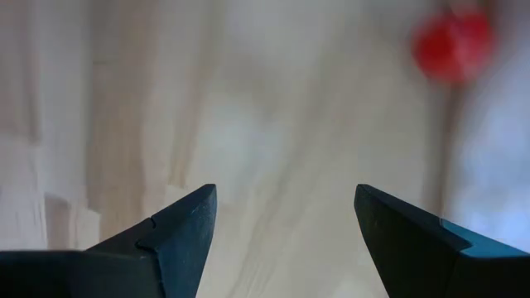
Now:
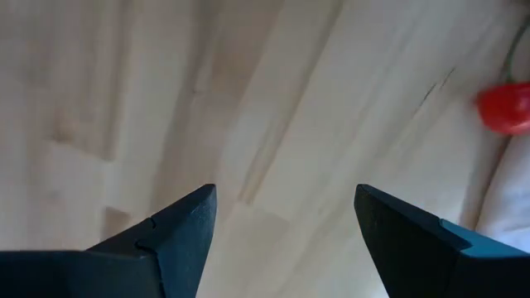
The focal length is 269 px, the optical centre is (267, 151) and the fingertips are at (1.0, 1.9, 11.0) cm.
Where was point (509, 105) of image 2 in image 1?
[449, 47]
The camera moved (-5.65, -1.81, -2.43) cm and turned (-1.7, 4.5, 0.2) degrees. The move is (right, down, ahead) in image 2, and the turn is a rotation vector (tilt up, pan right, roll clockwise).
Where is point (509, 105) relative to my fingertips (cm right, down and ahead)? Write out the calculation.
In image 1: (449, 47)
Lens distortion: small
Corrected for the turn = (449, 47) rotated by (1.7, -4.5, -0.2) degrees = (421, 42)
Disparity in x = 421 - 509 = -88 px
Pixels from centre = 421 - 267 = 154 px
Depth = (focal length · move right - pixels from centre · move ahead) / disparity = (269 · (-5.65) - 154 · (-2.43)) / (-88) = (-1519.85 - (-374.22)) / (-88) = -1145.63 / (-88) = 13.0 cm
Right of the camera ≈ 11.9 cm
Down from the camera ≈ -2.3 cm
From the fingertips = (right, down, depth) - fingertips = (11.9, -2.3, 13.0) - (1.0, 1.9, 11.0) = (10.9, -4.2, 2.0) cm
Between the fingers? no
